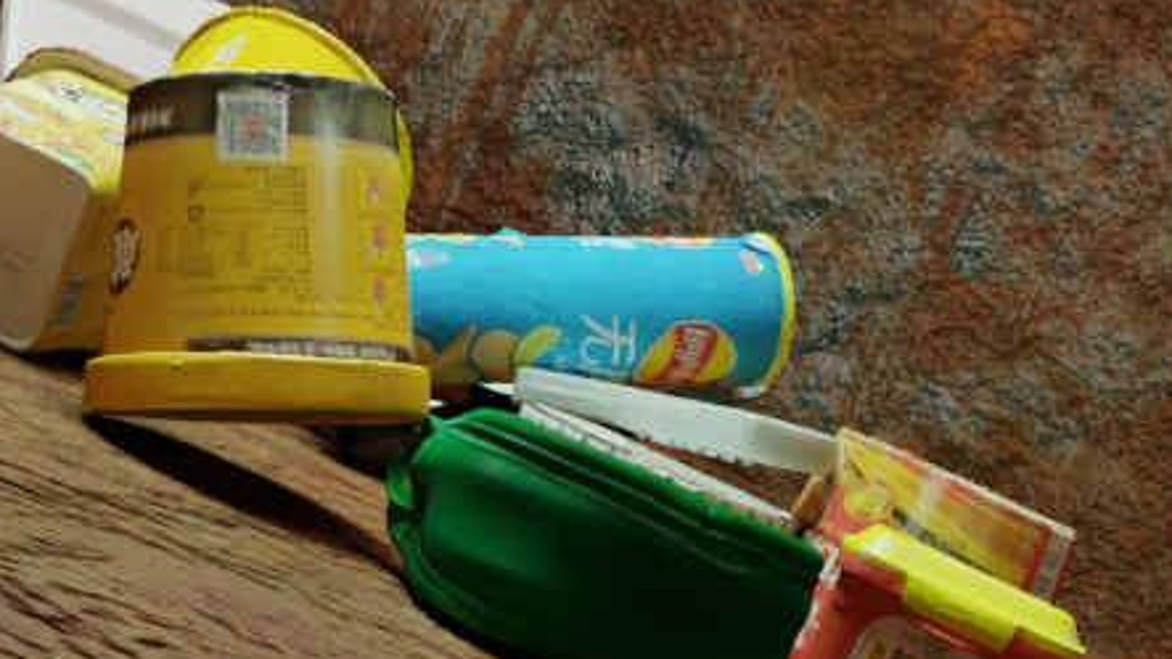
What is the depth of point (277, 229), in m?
0.782
